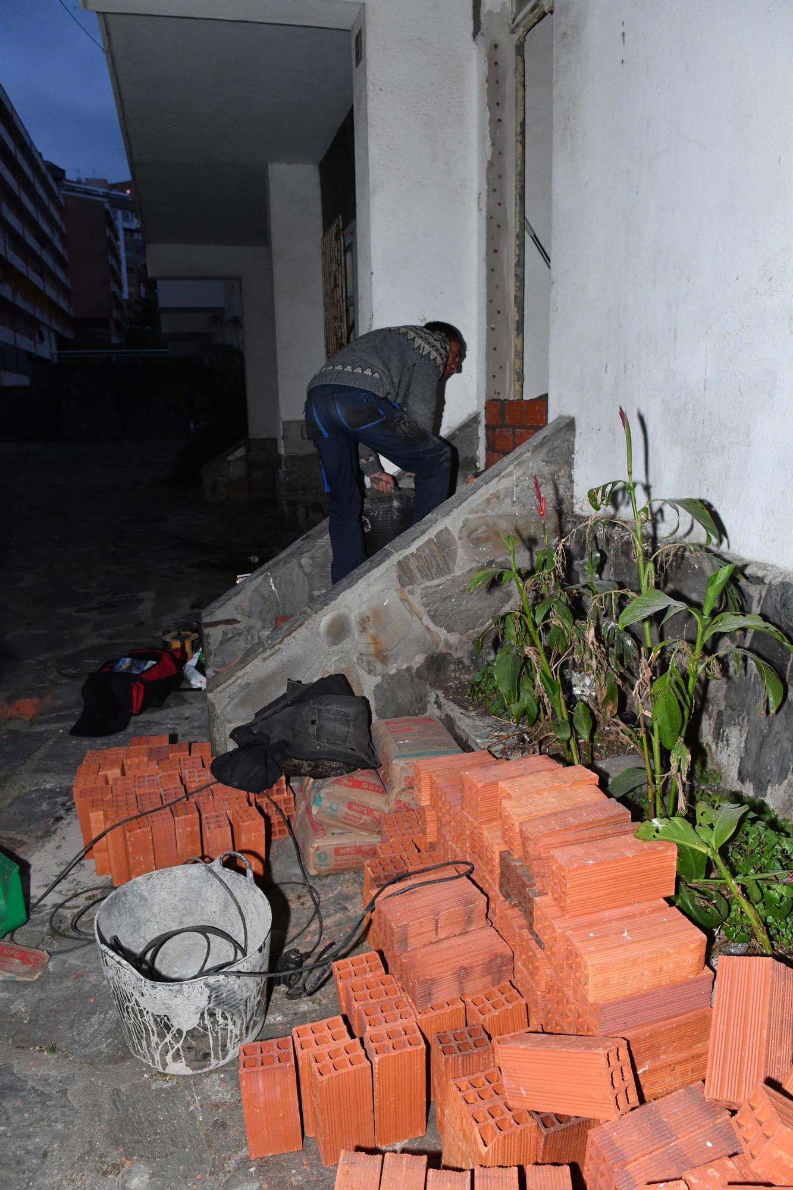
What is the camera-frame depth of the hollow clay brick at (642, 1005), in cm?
191.1
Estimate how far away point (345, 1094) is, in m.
1.957
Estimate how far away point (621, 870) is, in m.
2.055
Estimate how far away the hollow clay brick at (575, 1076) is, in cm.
179.0
